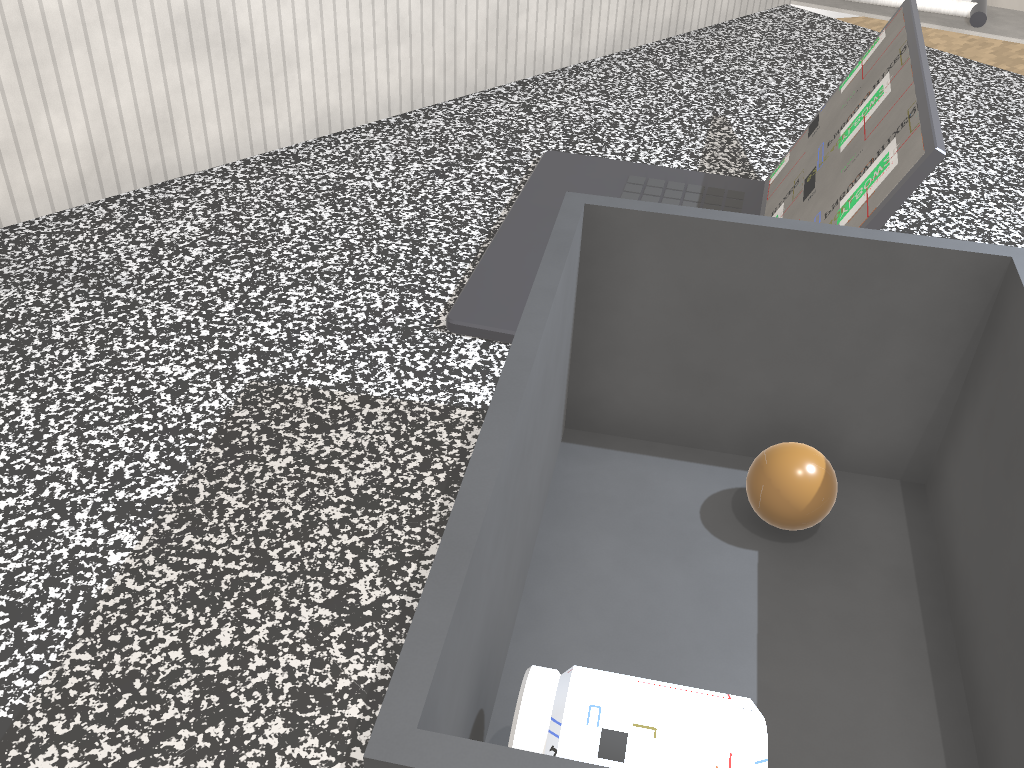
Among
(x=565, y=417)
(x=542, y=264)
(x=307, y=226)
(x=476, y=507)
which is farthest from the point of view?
(x=307, y=226)

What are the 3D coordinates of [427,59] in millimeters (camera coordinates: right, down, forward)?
(-92, -355, 1102)

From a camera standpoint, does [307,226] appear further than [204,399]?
Yes

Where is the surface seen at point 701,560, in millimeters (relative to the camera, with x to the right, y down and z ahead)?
(110, 103, 587)

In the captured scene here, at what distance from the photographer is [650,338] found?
625mm

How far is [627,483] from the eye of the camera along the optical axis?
25.13 inches

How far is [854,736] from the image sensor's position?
496mm

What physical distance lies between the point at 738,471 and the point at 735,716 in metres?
0.259

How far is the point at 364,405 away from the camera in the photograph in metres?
0.697

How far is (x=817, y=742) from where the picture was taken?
493mm

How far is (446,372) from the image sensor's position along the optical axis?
0.731 m

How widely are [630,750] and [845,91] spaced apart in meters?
0.668

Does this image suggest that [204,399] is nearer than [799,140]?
Yes

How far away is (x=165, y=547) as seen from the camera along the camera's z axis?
1.915 feet

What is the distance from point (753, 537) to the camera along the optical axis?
1.981 feet

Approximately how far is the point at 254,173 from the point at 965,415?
2.248ft

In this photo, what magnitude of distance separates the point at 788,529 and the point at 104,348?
0.497 meters
